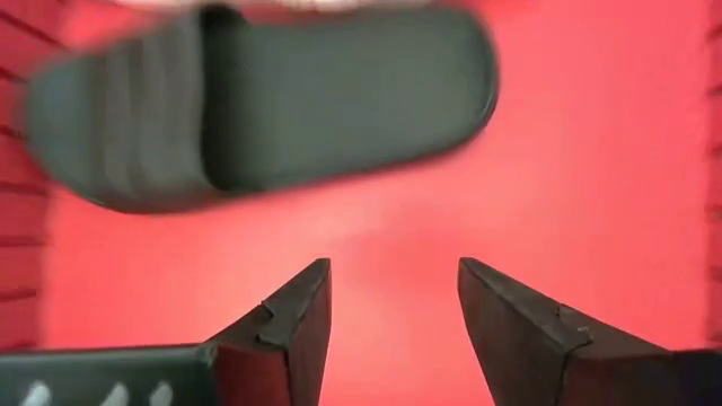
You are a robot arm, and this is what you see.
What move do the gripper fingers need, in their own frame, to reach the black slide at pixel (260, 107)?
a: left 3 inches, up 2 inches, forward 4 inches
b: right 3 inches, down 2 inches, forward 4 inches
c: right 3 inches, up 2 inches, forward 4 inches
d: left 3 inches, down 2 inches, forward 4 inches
a
